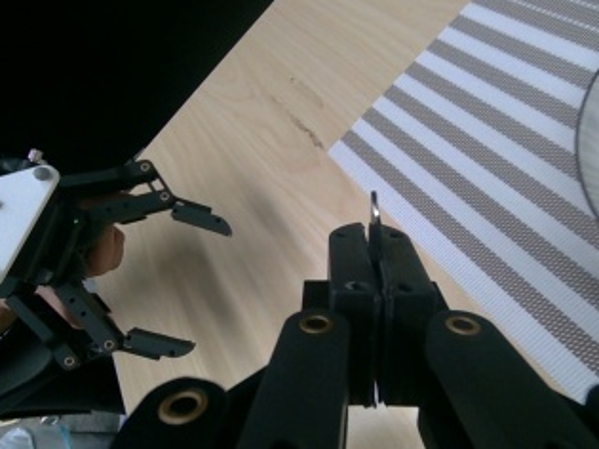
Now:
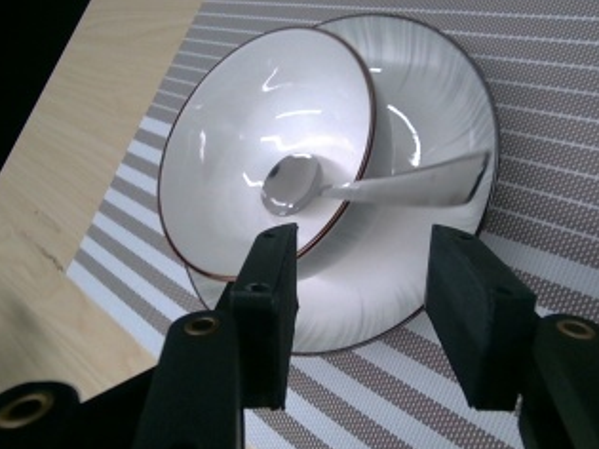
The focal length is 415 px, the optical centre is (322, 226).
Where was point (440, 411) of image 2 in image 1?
out of view
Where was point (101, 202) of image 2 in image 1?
[389, 87]
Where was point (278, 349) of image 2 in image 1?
on the gripper
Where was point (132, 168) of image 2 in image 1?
[440, 57]
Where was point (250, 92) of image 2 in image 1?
out of view
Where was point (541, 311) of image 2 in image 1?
out of view
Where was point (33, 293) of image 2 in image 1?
[278, 162]
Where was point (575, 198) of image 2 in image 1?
out of view
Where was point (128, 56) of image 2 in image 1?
out of view
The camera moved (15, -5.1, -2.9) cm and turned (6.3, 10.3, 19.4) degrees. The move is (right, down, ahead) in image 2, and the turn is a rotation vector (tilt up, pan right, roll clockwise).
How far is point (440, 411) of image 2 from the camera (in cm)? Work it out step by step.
Same point in image 1: out of view, so can't triangulate
Depth ≈ 18.1 cm
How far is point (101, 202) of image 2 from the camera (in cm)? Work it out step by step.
Same point in image 1: (389, 87)
Lens distortion: small
Corrected for the turn = (389, 87) rotated by (-6.3, -10.3, -19.4) degrees = (274, 134)
Disparity in x = 274 - 101 = 173 px
Pixels from centre = 274 - 322 = -48 px
Depth = (focal length × move right - pixels from centre × move ahead) / disparity = (415 × 15 - (-48) × (-2.9)) / 173 = (6225 - 139.2) / 173 = 6085.8 / 173 = 35.2 cm
